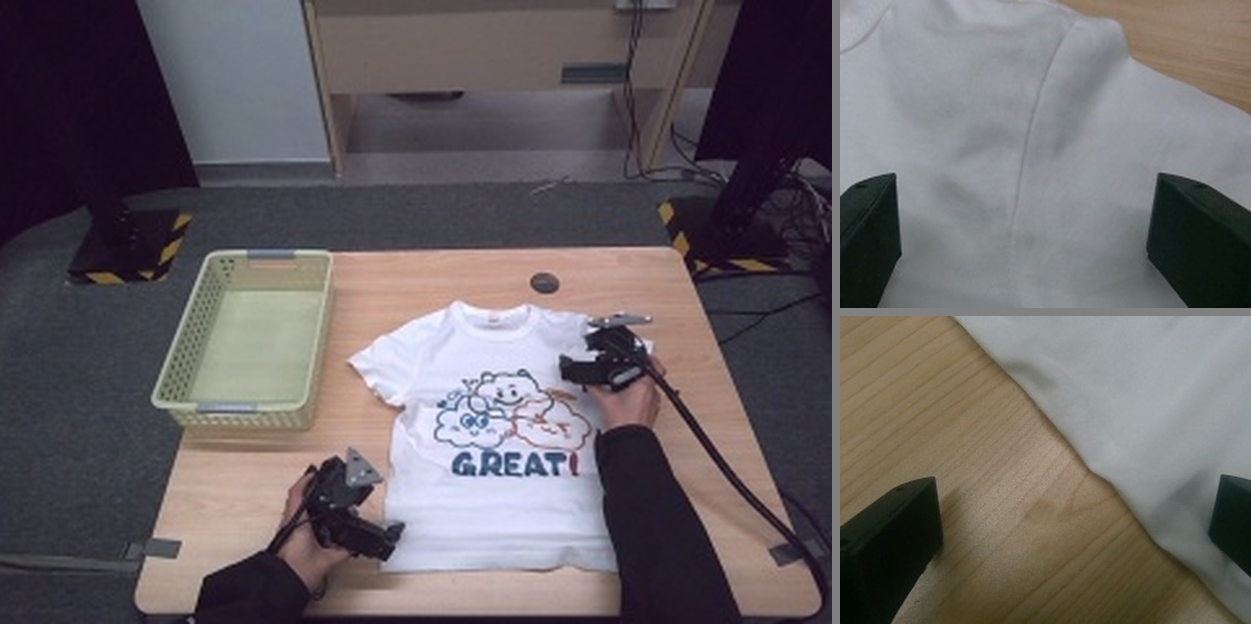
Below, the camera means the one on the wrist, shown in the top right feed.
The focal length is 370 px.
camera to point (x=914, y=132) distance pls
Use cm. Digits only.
12.2
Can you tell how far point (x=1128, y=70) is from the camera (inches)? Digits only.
5.8
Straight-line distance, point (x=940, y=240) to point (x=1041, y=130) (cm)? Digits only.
4.4
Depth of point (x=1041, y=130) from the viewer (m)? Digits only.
0.113
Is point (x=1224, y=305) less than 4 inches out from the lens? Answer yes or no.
Yes
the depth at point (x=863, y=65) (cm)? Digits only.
13.3
